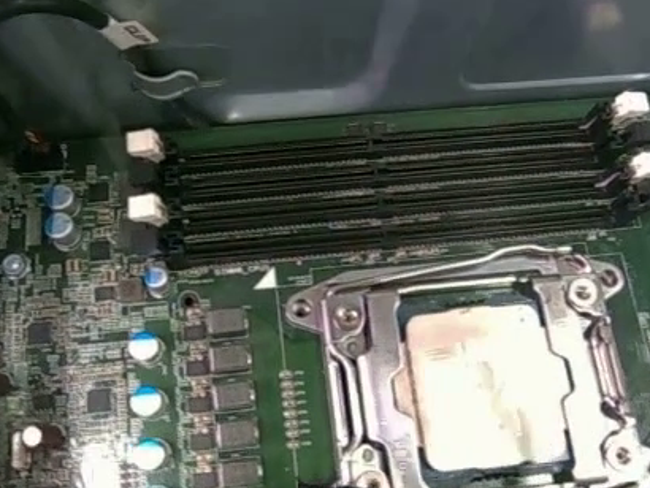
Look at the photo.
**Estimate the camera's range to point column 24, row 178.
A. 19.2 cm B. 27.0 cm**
A.

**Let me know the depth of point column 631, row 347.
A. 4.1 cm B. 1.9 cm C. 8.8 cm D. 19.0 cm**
D.

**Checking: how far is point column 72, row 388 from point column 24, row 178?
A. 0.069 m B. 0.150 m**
A.

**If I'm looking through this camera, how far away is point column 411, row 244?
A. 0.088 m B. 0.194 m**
B.

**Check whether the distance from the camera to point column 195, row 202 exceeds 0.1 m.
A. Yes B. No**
A.

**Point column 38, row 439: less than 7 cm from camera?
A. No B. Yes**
A.

